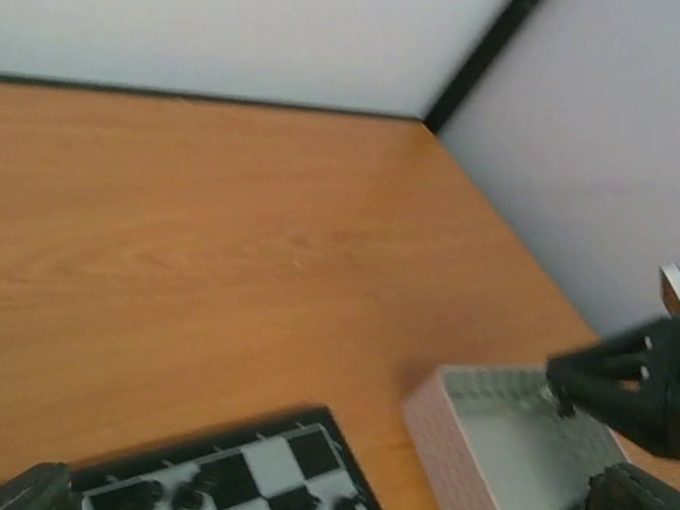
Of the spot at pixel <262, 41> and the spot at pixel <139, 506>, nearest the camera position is the spot at pixel <139, 506>.
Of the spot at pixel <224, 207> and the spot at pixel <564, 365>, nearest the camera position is the spot at pixel <564, 365>.
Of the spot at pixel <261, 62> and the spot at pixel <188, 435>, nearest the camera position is the spot at pixel <188, 435>.
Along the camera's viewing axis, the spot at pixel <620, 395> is 358 millimeters out.
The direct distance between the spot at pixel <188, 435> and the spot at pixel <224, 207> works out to 224 millimeters.
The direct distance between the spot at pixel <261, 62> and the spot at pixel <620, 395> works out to 510 millimeters.
